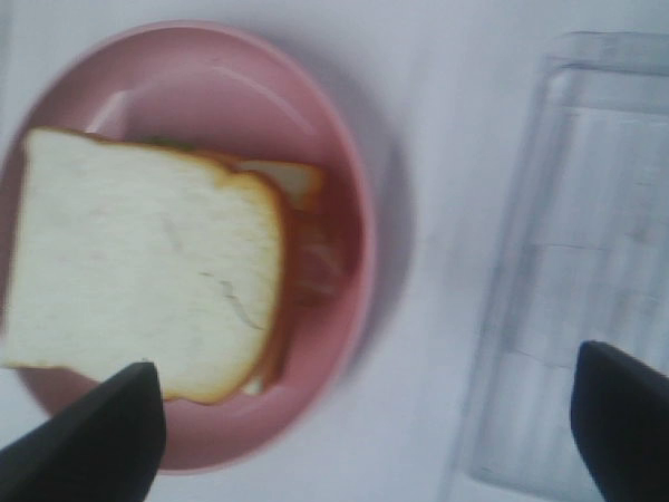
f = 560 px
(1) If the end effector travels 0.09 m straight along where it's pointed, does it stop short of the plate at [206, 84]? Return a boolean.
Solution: true
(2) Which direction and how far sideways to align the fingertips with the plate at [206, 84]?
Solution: 6.9 cm to the left
